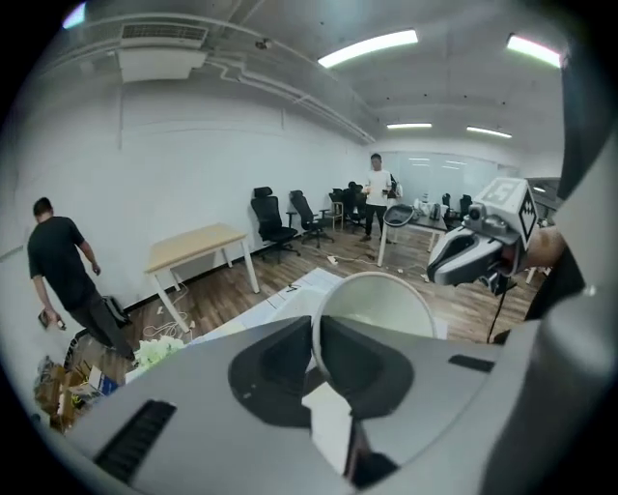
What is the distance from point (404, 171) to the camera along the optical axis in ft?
13.589

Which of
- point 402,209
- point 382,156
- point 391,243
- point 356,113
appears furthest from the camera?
point 382,156

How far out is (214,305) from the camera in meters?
1.471

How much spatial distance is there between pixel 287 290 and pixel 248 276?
66.21 inches

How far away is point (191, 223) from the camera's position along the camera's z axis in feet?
5.629

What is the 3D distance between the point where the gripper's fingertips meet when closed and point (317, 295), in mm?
173

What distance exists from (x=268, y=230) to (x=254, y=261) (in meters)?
0.593

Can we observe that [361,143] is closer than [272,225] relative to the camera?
No

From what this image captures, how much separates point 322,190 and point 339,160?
122.9 cm

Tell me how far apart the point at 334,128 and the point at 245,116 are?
8.545 feet

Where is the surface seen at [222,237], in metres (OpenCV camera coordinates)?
(-0.902, -0.097, 1.343)

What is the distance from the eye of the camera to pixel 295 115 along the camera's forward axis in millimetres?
2472

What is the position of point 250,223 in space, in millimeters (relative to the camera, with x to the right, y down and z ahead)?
(-1068, -403, 2423)

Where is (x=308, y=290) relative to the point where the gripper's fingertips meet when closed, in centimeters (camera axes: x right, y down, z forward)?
(-1.5, 3.3, 17.2)

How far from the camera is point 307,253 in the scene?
8.637 feet

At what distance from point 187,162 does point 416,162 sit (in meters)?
5.793

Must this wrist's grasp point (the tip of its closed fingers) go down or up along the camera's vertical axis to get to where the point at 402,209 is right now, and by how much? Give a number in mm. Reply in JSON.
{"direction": "up", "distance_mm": 532}

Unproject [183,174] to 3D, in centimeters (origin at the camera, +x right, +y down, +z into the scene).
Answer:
(-170.8, -96.9, 146.3)

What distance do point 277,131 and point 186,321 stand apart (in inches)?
128.67

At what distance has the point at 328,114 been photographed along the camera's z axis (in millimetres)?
2494

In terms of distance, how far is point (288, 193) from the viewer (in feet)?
9.443

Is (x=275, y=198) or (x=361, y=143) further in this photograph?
(x=361, y=143)

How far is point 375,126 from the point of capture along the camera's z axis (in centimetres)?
422.3

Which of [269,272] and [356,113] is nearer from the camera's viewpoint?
[269,272]

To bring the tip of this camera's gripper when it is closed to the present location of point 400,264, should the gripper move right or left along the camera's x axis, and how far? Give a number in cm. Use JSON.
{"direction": "right", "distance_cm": 143.1}

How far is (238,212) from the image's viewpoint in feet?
7.281

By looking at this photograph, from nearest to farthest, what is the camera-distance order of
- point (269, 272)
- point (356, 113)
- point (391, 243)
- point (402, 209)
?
point (402, 209), point (269, 272), point (391, 243), point (356, 113)
